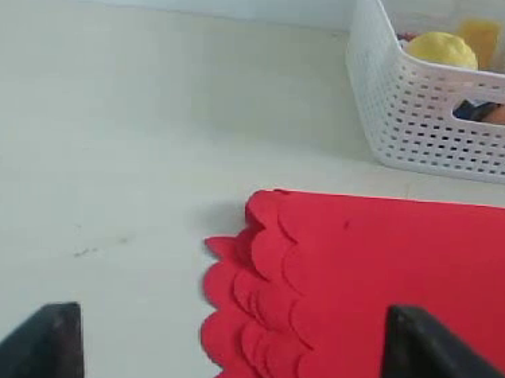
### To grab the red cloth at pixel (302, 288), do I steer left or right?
right

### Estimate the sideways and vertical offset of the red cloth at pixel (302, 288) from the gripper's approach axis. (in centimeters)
right 4 cm; down 12 cm

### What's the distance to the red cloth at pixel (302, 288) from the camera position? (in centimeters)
about 37 cm

